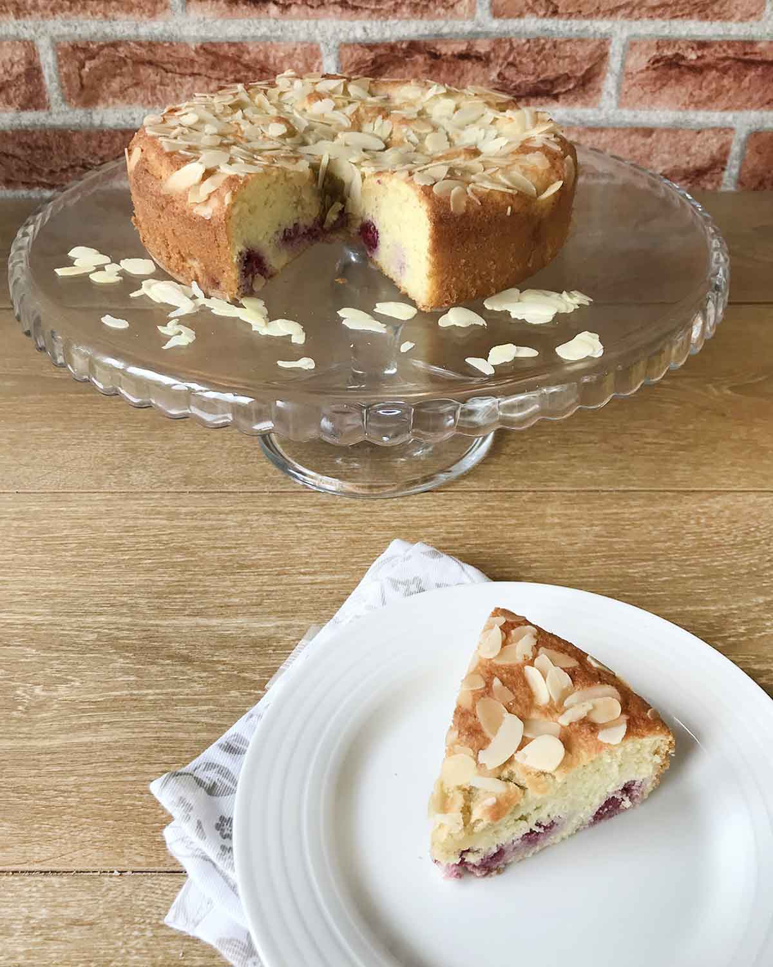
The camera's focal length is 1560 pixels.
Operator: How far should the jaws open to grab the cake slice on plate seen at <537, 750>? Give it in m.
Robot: 0.074 m or so.
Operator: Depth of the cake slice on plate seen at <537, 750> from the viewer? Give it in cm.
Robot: 56.6 cm or so.
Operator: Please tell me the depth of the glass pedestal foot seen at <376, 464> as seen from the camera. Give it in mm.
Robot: Estimated at 748 mm.
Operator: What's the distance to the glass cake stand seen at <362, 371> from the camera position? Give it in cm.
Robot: 65.4 cm, roughly.
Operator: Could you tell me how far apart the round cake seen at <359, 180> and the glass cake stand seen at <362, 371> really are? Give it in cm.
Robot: Roughly 12.6 cm.
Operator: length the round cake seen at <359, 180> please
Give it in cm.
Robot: Looks like 20.4 cm.
